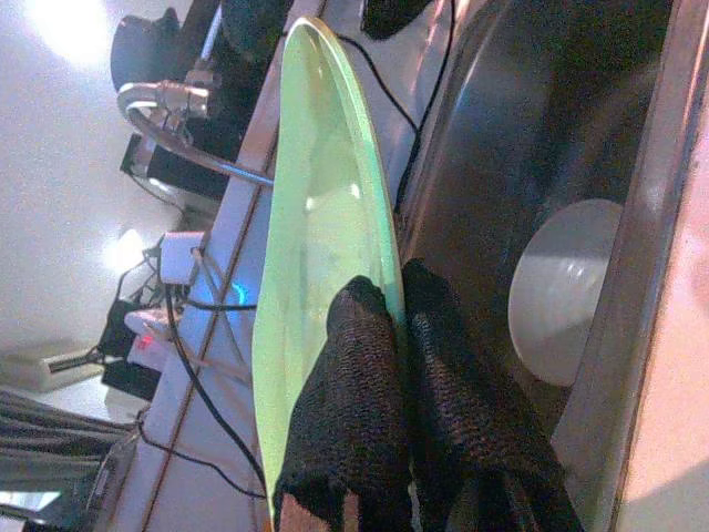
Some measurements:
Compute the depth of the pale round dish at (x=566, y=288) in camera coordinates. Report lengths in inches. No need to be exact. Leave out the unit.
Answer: 17
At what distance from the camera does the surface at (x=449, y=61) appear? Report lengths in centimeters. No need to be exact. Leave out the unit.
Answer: 62
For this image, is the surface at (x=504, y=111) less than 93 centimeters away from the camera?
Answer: yep
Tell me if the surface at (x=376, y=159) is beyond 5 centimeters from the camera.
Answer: yep
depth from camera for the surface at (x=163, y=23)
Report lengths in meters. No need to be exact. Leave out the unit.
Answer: 0.70
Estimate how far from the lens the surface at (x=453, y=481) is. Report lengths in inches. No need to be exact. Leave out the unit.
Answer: 2
